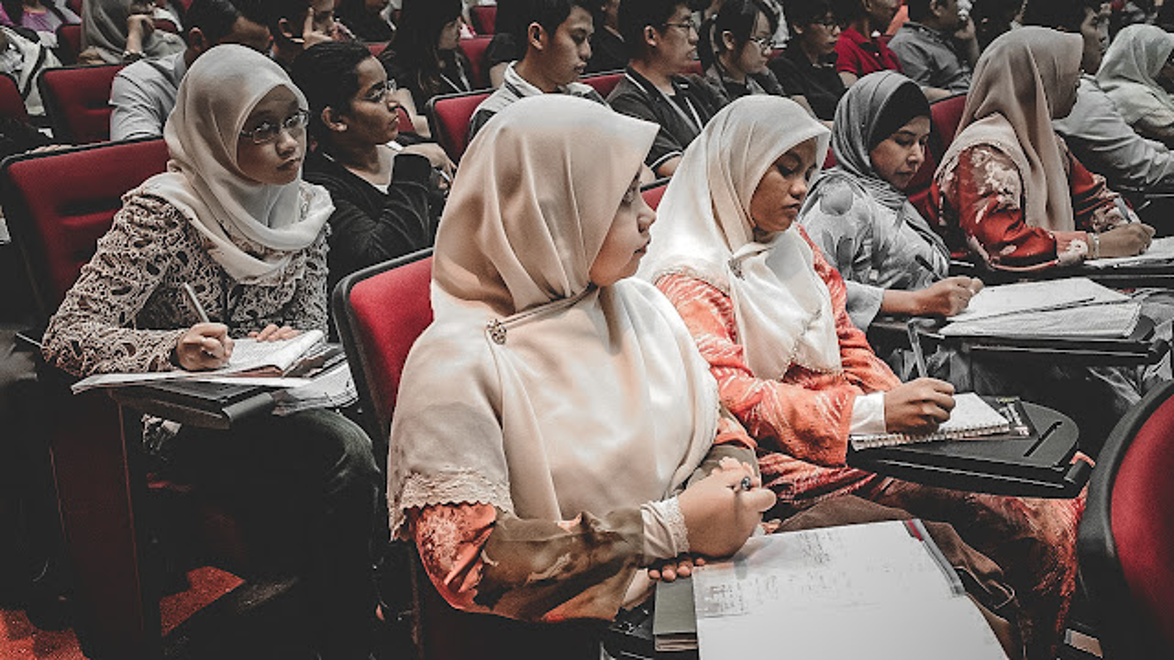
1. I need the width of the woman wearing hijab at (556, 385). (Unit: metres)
approximately 0.38 m
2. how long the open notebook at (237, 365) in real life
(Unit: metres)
approximately 0.37 m
